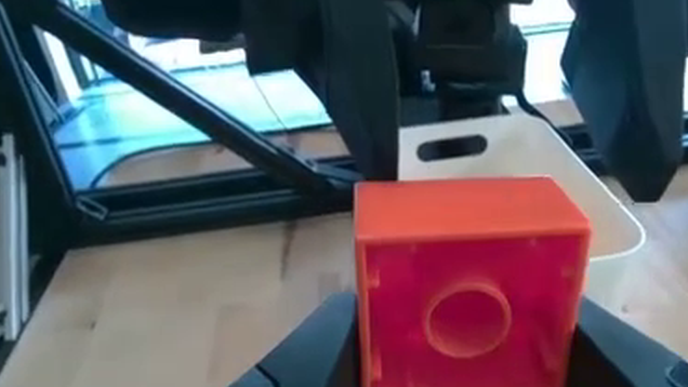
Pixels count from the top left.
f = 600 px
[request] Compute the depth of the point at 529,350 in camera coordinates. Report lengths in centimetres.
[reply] About 8.7 centimetres.
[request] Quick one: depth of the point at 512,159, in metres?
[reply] 0.479 metres or so.
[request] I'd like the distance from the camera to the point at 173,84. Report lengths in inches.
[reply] I'd estimate 18.4 inches.
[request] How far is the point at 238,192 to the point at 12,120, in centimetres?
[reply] Somewhere around 18.1 centimetres.
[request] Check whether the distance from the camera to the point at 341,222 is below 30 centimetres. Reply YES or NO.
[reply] NO
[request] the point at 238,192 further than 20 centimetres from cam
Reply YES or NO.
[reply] YES
